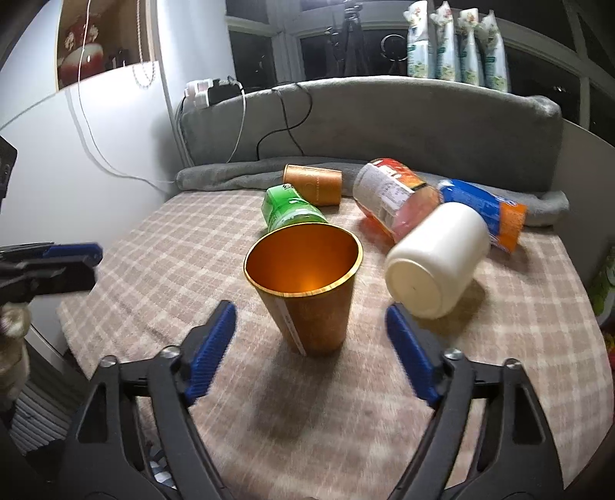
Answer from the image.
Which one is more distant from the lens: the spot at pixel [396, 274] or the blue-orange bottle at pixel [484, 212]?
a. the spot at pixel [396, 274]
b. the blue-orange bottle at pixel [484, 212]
b. the blue-orange bottle at pixel [484, 212]
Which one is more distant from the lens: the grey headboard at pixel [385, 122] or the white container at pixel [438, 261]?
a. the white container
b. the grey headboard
b. the grey headboard
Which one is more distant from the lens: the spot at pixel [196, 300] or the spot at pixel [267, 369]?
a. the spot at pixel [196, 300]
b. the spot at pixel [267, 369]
a. the spot at pixel [196, 300]
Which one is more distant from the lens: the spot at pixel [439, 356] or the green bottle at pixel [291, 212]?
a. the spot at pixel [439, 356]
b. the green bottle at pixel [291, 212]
b. the green bottle at pixel [291, 212]
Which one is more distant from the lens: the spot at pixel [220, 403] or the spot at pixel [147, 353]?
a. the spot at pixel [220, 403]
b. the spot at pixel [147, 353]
b. the spot at pixel [147, 353]
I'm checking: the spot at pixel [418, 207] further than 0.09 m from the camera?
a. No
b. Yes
b. Yes
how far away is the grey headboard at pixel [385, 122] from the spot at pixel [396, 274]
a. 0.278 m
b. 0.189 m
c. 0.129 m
a. 0.278 m
